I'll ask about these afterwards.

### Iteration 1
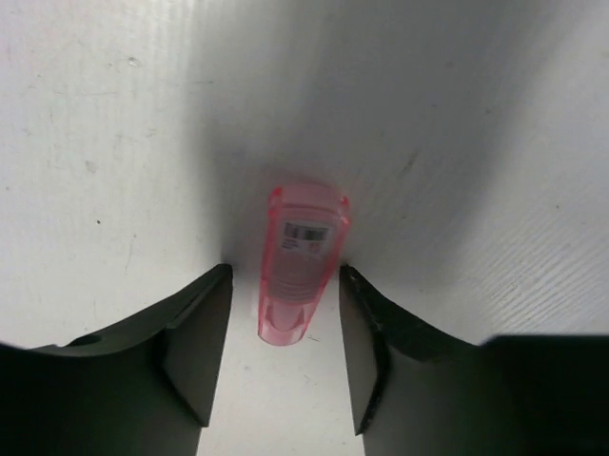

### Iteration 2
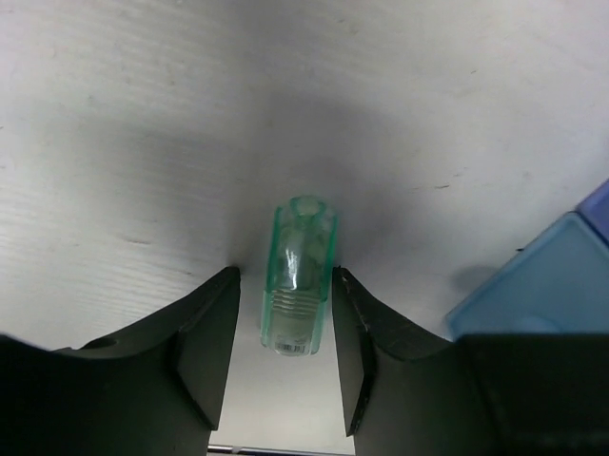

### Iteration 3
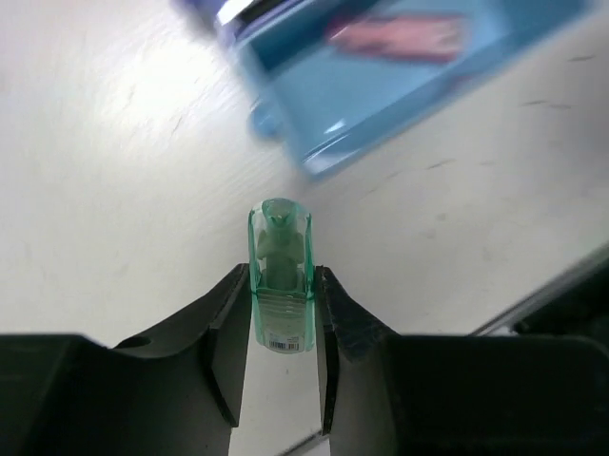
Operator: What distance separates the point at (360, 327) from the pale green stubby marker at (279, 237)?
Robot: The segment joining the point at (360, 327) and the pale green stubby marker at (279, 237) has a length of 48 mm.
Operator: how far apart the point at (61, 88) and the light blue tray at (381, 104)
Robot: The actual distance between the point at (61, 88) and the light blue tray at (381, 104) is close to 196 mm.
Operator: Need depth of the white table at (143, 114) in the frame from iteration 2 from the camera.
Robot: The camera's distance to the white table at (143, 114) in the frame from iteration 2 comes out to 103 mm.
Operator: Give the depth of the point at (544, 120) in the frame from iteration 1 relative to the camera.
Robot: By my estimate, the point at (544, 120) in the frame from iteration 1 is 100 mm from the camera.
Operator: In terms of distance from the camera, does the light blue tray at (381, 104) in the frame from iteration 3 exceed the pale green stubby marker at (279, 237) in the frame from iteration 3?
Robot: yep
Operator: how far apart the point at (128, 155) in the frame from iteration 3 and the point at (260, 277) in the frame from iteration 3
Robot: The estimated distance from the point at (260, 277) in the frame from iteration 3 to the point at (128, 155) in the frame from iteration 3 is 151 mm.
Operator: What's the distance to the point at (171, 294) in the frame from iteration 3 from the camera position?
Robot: The photo places the point at (171, 294) in the frame from iteration 3 at a depth of 266 mm.
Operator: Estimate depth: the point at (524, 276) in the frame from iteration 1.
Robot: Along the camera's viewing axis, the point at (524, 276) in the frame from iteration 1 is 143 mm out.
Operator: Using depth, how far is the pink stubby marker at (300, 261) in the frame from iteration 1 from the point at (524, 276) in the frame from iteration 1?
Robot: Going straight from the pink stubby marker at (300, 261) in the frame from iteration 1 to the point at (524, 276) in the frame from iteration 1 covers 88 mm.
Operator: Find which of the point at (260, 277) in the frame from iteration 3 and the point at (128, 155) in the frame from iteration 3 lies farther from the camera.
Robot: Between the point at (260, 277) in the frame from iteration 3 and the point at (128, 155) in the frame from iteration 3, the object deeper in the scene is the point at (128, 155) in the frame from iteration 3.
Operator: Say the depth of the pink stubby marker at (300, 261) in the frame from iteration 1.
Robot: The distance between the lens and the pink stubby marker at (300, 261) in the frame from iteration 1 is 129 mm.
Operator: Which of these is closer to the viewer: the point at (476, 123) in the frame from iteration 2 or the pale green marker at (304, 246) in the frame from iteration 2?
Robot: Of the point at (476, 123) in the frame from iteration 2 and the pale green marker at (304, 246) in the frame from iteration 2, the lower depth value goes to the point at (476, 123) in the frame from iteration 2.
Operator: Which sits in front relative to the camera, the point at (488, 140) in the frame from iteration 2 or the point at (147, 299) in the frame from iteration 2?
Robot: For the point at (488, 140) in the frame from iteration 2 versus the point at (147, 299) in the frame from iteration 2, closer to the camera is the point at (488, 140) in the frame from iteration 2.
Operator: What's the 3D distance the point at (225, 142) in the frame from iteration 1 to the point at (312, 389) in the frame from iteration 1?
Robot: The point at (225, 142) in the frame from iteration 1 and the point at (312, 389) in the frame from iteration 1 are 161 mm apart.
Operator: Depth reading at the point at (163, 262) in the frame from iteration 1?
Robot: The range from the camera to the point at (163, 262) in the frame from iteration 1 is 149 mm.
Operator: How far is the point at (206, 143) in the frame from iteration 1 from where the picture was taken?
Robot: Seen from the camera, the point at (206, 143) in the frame from iteration 1 lies at a depth of 111 mm.
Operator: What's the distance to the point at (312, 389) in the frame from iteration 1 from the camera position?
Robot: Measured from the camera, the point at (312, 389) in the frame from iteration 1 is 216 mm away.
